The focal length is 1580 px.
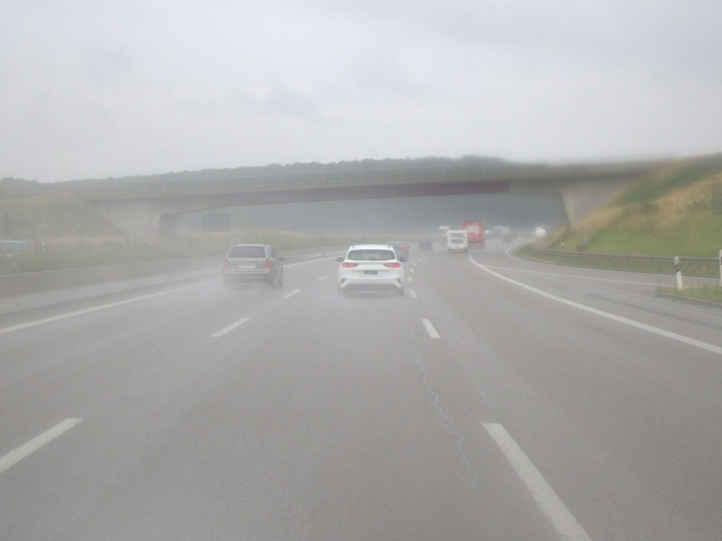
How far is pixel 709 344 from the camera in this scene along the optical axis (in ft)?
77.4

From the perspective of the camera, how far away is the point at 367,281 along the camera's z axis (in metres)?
40.9

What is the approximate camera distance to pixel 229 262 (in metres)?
47.6

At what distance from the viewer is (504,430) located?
42.2 ft

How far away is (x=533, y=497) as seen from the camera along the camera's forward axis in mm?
9334

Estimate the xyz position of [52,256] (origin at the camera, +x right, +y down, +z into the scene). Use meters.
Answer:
(-7.32, -0.34, 37.52)

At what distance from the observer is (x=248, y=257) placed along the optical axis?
4769 centimetres

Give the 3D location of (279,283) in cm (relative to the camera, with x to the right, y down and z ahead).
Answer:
(-246, 39, 4780)

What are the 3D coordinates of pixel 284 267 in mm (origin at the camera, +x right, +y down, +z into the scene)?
(-2311, -100, 47719)

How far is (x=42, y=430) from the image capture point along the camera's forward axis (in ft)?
41.6

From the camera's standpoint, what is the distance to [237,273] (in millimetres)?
47741

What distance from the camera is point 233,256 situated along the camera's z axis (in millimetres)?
47601
